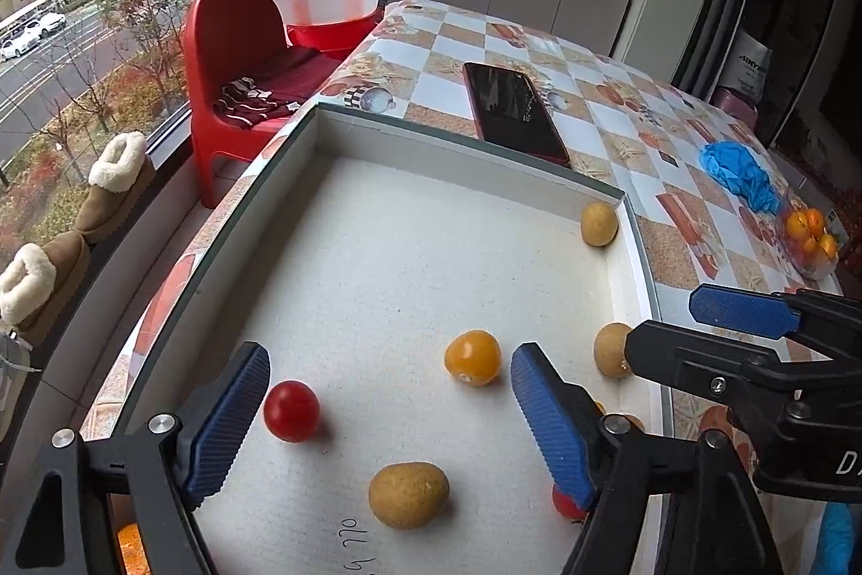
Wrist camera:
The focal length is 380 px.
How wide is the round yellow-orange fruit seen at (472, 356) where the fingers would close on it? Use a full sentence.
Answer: A grasp on the round yellow-orange fruit seen at (472, 356) requires a jaw opening of about 2.3 cm.
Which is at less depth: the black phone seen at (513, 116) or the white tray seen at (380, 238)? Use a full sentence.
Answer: Comparing the black phone seen at (513, 116) with the white tray seen at (380, 238), the nearer to the camera is the white tray.
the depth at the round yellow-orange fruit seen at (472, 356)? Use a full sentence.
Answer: The range from the camera to the round yellow-orange fruit seen at (472, 356) is 14.6 cm.
